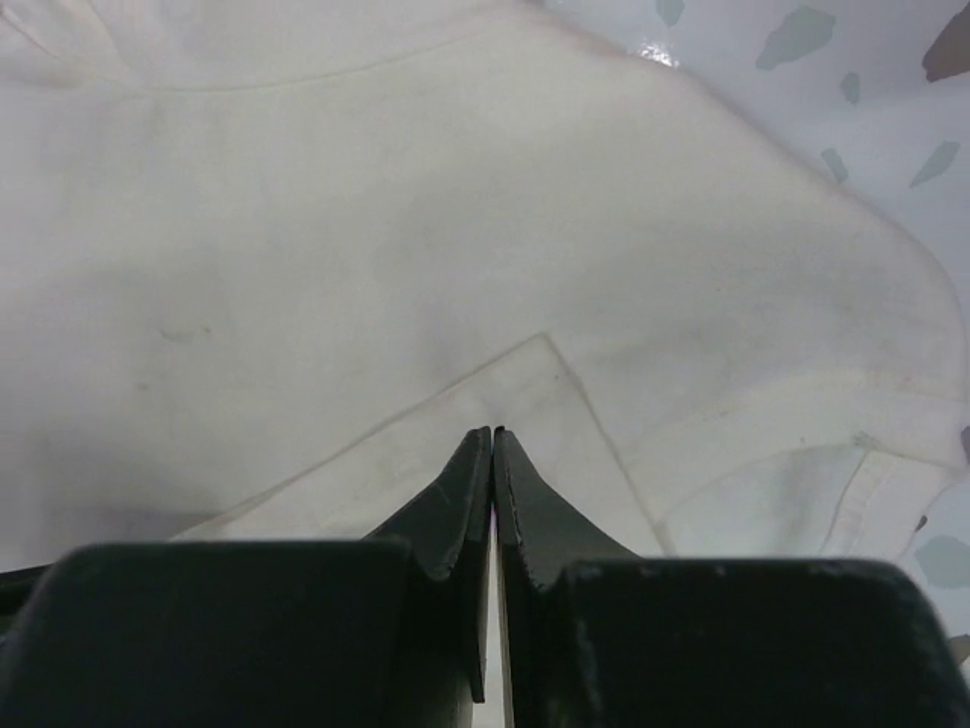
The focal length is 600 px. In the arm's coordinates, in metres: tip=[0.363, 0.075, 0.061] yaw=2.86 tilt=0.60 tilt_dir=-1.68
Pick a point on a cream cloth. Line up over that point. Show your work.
Cream cloth: pixel (381, 228)
Where the gripper would land: (511, 384)
Offset right in the image ≈ -0.041 m
Offset up in the image ≈ 0.051 m
Image right, in the arm's axes = (cos(yaw), sin(yaw)) = (cos(2.86), sin(2.86)) = (-0.961, 0.278)
Image up, in the arm's axes = (-sin(yaw), cos(yaw)) = (-0.278, -0.961)
Move = offset right × image right + offset up × image up = -0.041 × (-0.961, 0.278) + 0.051 × (-0.278, -0.961) = (0.025, -0.060) m
New position = tip + move = (0.363, 0.075) + (0.025, -0.060) = (0.388, 0.015) m
Distance to move = √(0.025² + (-0.060)²) = 0.065 m
Lined up to begin with (within 0.02 m)? 0.065 ≥ 0.02, so no
